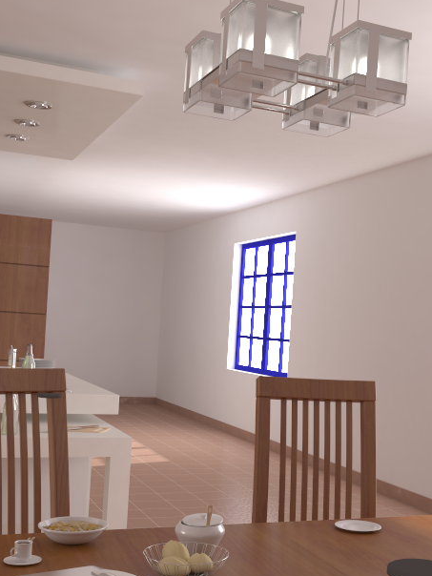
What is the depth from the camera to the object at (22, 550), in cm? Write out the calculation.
Edge pixels: (3, 559), (41, 559)
Physical size parallel to the image plane ≈ 6.9 cm
Size in the image = 41 − 3 = 38 px
Focal length ≈ 850 px
Depth = focal length × physical size ÷ size in the image = 850 × 6.9 ÷ 38 = 154.3 cm
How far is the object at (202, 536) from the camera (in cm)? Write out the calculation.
Edge pixels: (175, 530), (224, 530)
Physical size parallel to the image plane ≈ 9.7 cm
Size in the image = 224 − 175 = 49 px
Depth = focal length × physical size ÷ size in the image = 850 × 9.7 ÷ 49 = 168.3 cm
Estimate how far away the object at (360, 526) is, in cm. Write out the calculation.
Edge pixels: (334, 525), (381, 526)
Physical size parallel to the image plane ≈ 11.0 cm
Size in the image = √((381 − 334)² + (526 − 525)²) = 47 px
Depth = focal length × physical size ÷ size in the image = 850 × 11.0 ÷ 47 = 198.9 cm
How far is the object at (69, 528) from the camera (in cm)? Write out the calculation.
Edge pixels: (39, 526), (107, 526)
Physical size parallel to the image plane ≈ 13.6 cm
Size in the image = 107 − 39 = 68 px
Depth = focal length × physical size ÷ size in the image = 850 × 13.6 ÷ 68 = 170.0 cm
